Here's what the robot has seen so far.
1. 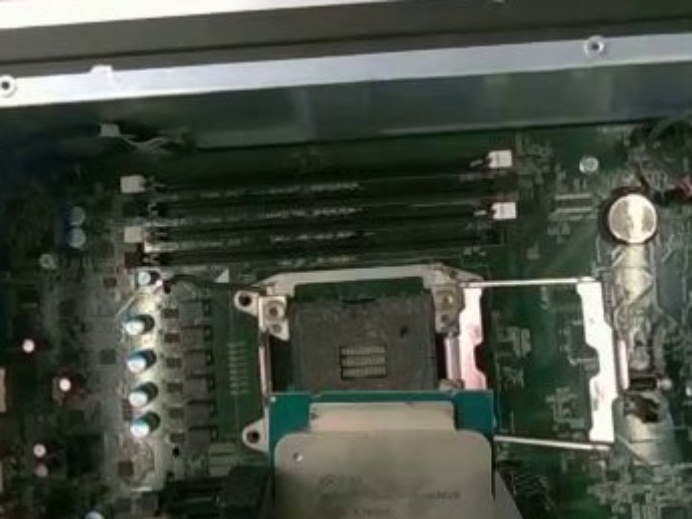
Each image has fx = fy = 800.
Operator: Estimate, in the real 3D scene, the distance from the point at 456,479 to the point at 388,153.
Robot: 190 mm
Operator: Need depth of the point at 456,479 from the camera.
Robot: 160 mm
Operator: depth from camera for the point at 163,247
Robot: 328 mm
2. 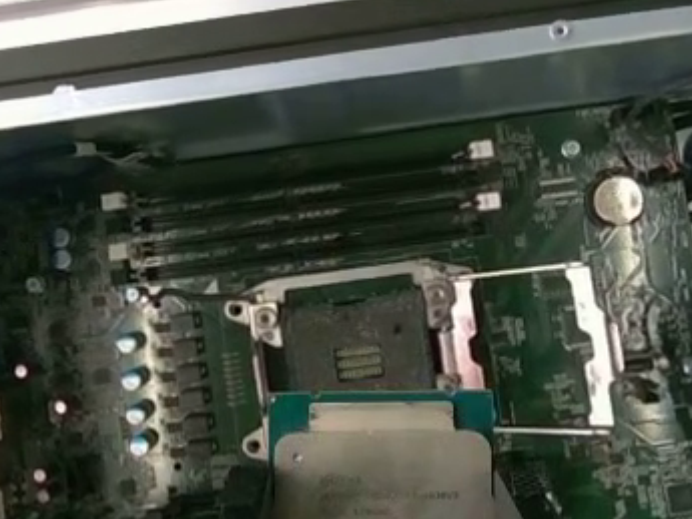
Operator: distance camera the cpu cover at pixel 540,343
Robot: 329 mm
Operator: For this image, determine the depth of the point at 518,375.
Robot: 329 mm
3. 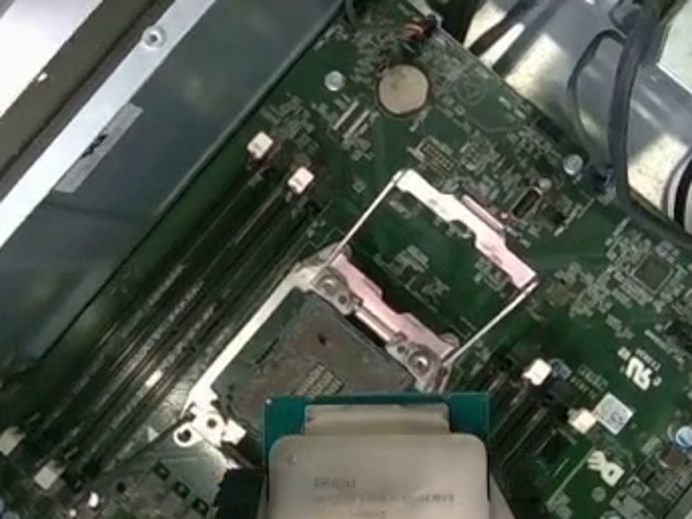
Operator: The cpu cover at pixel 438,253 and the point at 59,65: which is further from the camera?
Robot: the cpu cover at pixel 438,253
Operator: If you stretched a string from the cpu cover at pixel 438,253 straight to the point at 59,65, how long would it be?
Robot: 184 mm
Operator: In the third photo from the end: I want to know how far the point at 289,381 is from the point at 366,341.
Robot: 35 mm
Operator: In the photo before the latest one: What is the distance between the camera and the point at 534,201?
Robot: 328 mm
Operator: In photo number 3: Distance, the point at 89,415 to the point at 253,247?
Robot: 93 mm
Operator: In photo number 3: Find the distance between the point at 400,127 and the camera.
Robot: 317 mm
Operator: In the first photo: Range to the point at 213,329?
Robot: 331 mm
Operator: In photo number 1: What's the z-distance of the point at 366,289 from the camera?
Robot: 329 mm
